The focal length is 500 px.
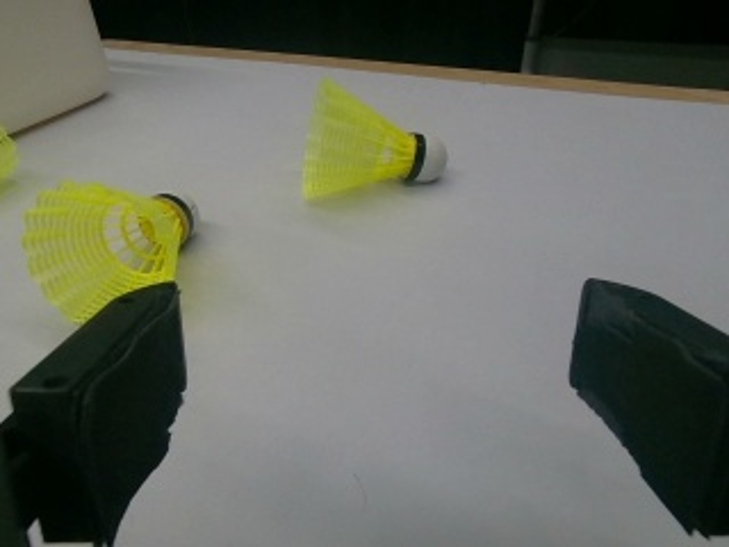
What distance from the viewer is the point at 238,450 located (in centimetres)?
15.7

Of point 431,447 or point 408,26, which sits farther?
point 408,26

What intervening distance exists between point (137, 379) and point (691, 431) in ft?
0.265

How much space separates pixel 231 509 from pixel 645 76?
166.4 cm

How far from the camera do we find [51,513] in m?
0.061

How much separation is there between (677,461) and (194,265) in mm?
207

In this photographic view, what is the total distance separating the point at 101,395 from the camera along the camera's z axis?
0.062 metres

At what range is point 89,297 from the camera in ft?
0.674

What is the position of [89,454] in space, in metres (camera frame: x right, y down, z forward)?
(-0.034, 0.023, 0.059)

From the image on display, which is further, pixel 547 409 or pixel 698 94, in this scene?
pixel 698 94

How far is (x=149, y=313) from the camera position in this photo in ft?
0.263

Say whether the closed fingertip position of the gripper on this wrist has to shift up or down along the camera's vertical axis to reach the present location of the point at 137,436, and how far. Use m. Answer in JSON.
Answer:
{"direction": "down", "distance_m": 0.018}

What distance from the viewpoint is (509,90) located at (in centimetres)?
41.7

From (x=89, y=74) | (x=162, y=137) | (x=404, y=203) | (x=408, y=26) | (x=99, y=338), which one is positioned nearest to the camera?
(x=99, y=338)

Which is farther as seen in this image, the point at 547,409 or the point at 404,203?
the point at 404,203

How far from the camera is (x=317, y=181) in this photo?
0.268 metres

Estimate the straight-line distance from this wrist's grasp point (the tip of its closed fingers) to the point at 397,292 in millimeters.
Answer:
105

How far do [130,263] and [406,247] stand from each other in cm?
13.3

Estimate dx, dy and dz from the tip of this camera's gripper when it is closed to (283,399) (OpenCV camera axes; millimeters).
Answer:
(-31, 38, 60)

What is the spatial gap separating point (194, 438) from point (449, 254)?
139 millimetres

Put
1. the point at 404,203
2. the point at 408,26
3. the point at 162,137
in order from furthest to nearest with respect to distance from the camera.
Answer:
the point at 408,26 → the point at 162,137 → the point at 404,203

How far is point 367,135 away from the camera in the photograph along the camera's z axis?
0.868ft

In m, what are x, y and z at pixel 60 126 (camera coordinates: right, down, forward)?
(-0.246, -0.119, 0.385)

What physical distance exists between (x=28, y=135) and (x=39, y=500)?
0.405m

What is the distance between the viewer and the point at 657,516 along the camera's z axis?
0.141 metres

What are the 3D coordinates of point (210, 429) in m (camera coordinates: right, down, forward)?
(-0.052, 0.052, 0.163)

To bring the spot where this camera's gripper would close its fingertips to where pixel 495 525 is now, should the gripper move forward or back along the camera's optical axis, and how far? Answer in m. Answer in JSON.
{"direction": "forward", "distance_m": 0.026}
